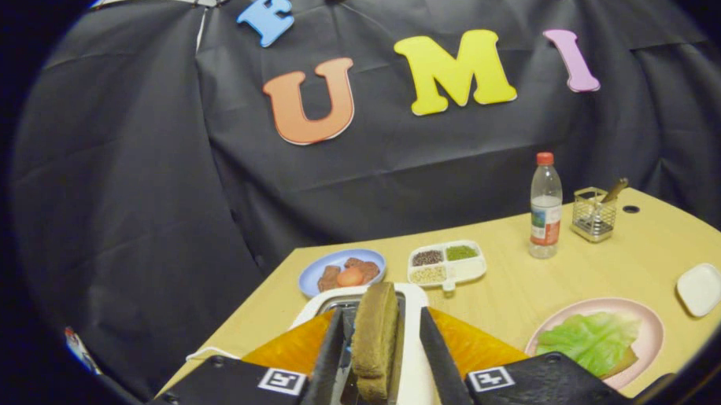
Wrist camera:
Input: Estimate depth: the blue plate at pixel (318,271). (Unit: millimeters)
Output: 591
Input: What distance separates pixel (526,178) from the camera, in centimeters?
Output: 70.7
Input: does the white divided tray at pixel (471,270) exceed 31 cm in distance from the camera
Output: yes
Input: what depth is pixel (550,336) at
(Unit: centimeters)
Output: 18.8
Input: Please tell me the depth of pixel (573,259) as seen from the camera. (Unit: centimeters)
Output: 35.0
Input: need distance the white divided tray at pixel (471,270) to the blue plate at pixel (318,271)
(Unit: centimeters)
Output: 35.2
